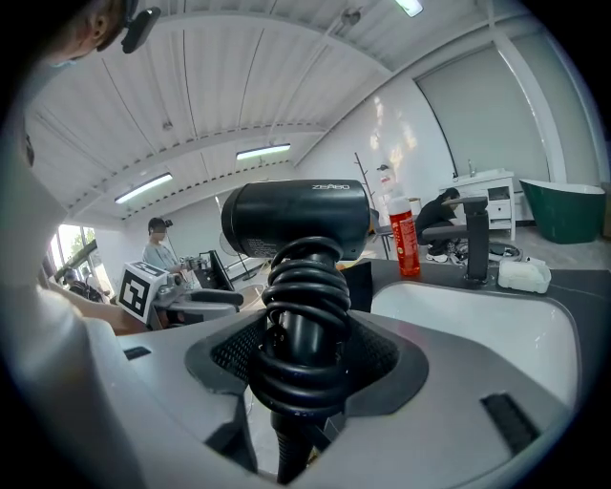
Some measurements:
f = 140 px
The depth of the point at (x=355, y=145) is 2651 millimeters.
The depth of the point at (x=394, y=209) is 316 millimeters.
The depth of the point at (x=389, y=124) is 1909 millimeters.
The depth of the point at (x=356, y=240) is 106 millimeters.
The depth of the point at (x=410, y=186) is 2132 millimeters.
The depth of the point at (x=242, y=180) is 4030 millimeters.
